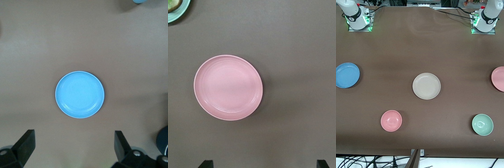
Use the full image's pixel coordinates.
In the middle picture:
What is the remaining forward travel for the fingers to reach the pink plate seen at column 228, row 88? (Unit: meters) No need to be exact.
0.37 meters
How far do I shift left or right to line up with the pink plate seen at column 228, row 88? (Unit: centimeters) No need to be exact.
14 centimeters to the left
